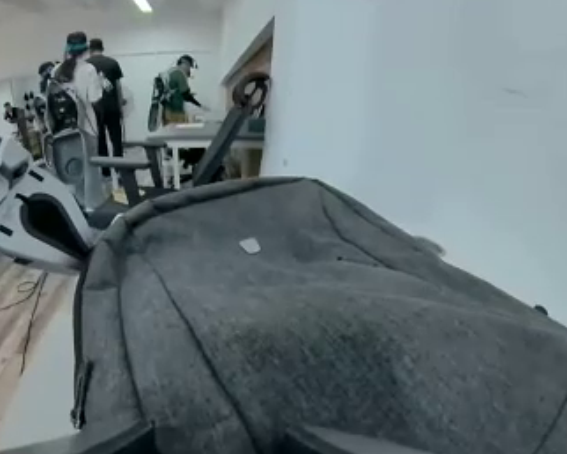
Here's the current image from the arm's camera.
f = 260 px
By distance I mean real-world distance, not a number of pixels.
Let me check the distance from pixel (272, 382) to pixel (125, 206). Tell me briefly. Going straight from pixel (272, 382) to pixel (125, 206) covers 131.2 centimetres.
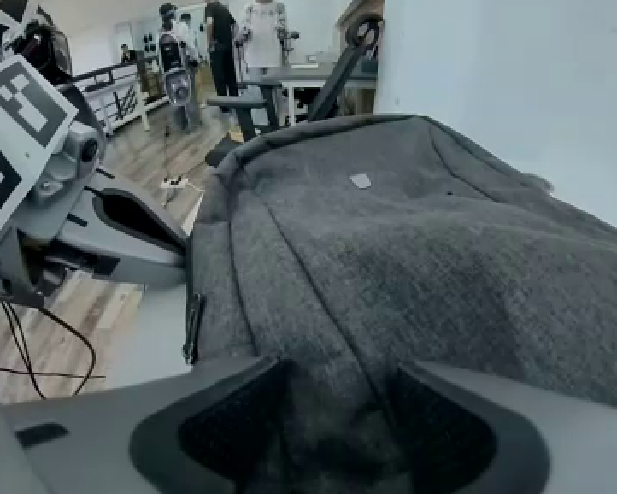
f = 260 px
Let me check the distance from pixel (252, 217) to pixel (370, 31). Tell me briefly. Going straight from pixel (252, 217) to pixel (370, 31) covers 122.1 centimetres.
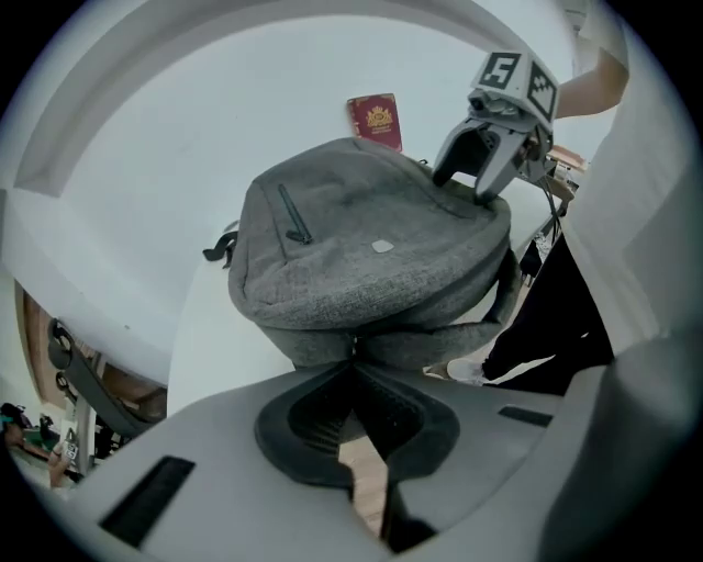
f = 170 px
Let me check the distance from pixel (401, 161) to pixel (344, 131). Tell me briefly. Going straight from pixel (401, 161) to pixel (344, 131) covers 42.8 centimetres.
